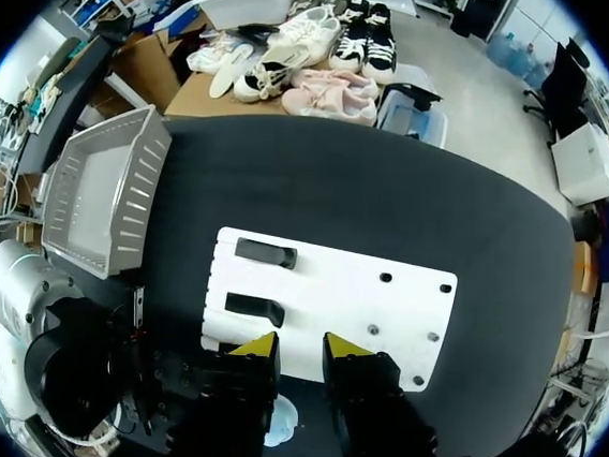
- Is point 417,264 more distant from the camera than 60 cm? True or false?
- False.
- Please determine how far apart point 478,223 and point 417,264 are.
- ~11.7 cm.
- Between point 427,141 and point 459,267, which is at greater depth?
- Point 427,141.
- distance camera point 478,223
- ~24.5 cm.
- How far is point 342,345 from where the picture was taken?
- ~9.1 cm.
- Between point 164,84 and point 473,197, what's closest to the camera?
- Point 473,197.
